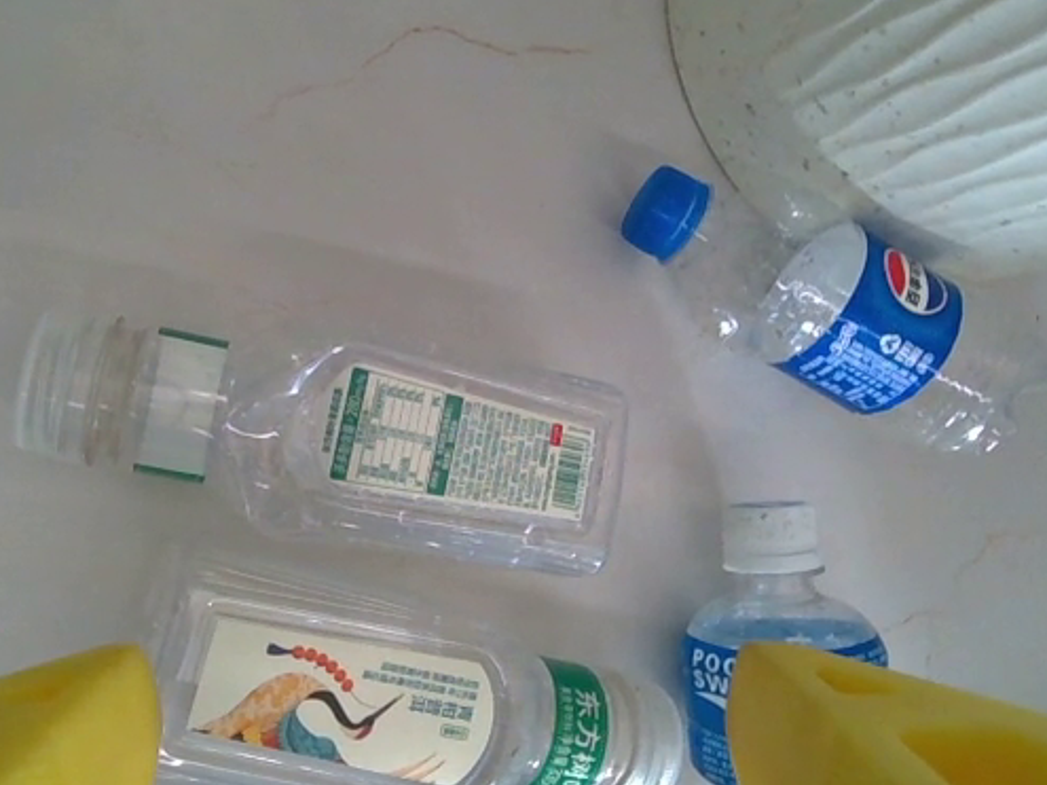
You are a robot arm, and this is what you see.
1. Which is the narrower of the two in the real world, the white label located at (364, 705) or the blue-capped Pepsi bottle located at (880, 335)?
The white label.
2. Someone wants to drag the white label to the blue-capped Pepsi bottle. Do they drag it right or left in the picture?
Right.
3. Does the white cap located at (768, 536) measure over 0.044 metres across?
No.
4. Reply with right or left: which side of the white label is the white cap located at (768, 536) on in the image?
Right.
5. To drag the white cap located at (768, 536) across to the white label, does it go up or down in the image?
Down.
